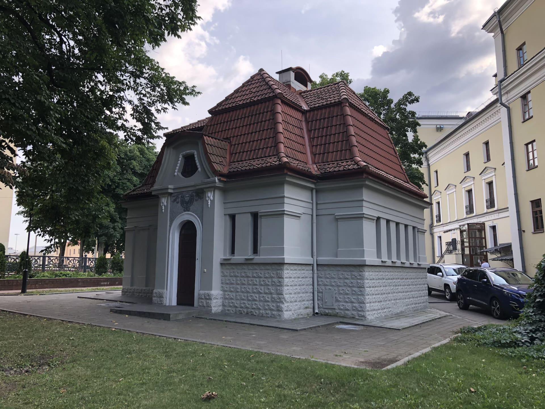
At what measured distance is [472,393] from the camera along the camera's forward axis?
5492mm

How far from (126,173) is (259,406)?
1364 inches

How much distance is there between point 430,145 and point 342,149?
3896 cm

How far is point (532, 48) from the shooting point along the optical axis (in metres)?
24.6

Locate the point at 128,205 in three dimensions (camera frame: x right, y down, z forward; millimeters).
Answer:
(-6966, 48, 20078)

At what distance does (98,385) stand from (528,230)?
26.3 meters

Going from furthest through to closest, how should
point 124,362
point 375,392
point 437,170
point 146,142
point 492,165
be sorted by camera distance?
point 437,170 > point 492,165 > point 146,142 > point 124,362 > point 375,392

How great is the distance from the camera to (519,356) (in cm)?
764

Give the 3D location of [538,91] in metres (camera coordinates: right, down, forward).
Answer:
(15.51, -6.57, 24.30)

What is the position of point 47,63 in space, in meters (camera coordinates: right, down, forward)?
(-6.78, -4.25, 12.54)

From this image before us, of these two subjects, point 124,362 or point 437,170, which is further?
point 437,170

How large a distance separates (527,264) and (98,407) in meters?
26.5

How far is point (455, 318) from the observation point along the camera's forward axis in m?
14.9

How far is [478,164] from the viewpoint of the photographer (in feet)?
123

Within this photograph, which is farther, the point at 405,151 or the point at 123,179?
the point at 123,179

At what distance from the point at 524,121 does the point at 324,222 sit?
18411 millimetres

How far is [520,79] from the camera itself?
25.6 m

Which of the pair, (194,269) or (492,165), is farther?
(492,165)

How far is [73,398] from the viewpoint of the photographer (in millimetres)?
5363

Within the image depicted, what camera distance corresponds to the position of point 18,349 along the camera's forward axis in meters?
8.11

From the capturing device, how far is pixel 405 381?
237 inches

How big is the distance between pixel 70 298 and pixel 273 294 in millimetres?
11150

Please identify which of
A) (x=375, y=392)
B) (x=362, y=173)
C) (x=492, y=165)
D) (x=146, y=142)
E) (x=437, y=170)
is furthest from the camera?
(x=437, y=170)
